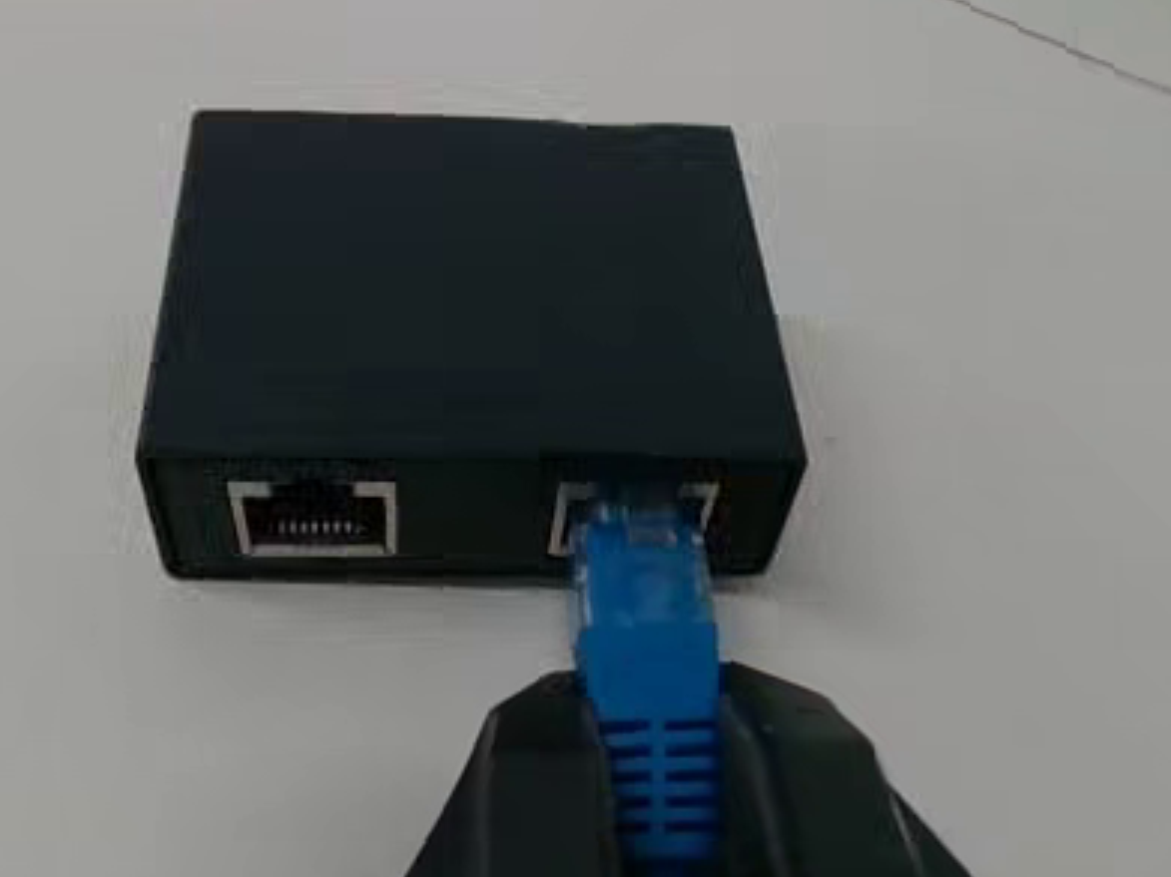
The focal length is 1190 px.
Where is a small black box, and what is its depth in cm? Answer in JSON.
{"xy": [462, 330], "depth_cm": 11.0}
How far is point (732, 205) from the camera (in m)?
0.123
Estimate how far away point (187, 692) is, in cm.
11.1
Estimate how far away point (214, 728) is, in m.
0.110
